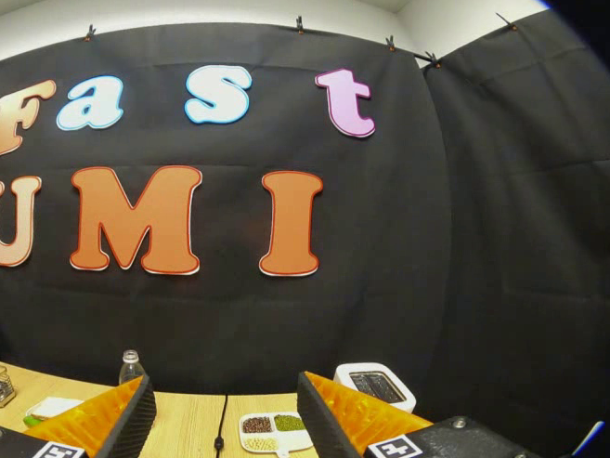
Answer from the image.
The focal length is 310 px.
- Find a white container and give the pixel.
- <377, 386>
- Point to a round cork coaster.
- not in view
